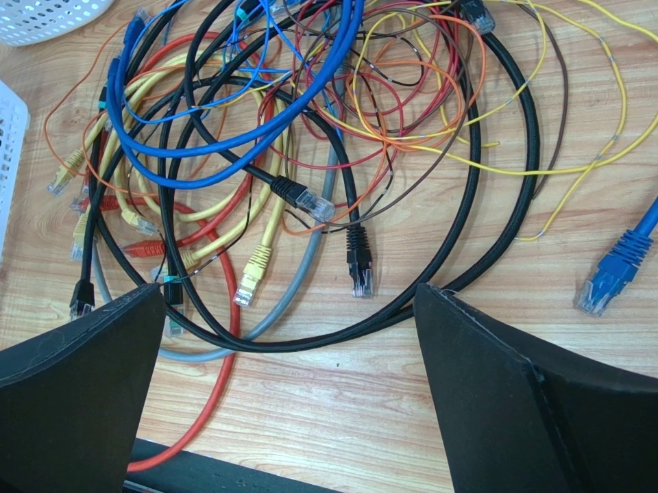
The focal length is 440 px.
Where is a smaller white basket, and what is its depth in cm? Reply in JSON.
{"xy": [18, 22], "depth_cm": 42.4}
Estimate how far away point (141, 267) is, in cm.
35.5
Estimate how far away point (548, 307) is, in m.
0.23
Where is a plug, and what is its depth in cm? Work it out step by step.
Location: (619, 264)
Edge pixels: (582, 310), (646, 235)
Apparent span = sqrt((646 - 582)^2 + (310 - 235)^2) = 99 px
Actual span: about 4.4 cm
Distance = focal length * actual span / apparent span = 440 * 4.4 / 99 = 19.6 cm
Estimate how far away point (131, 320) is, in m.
0.12
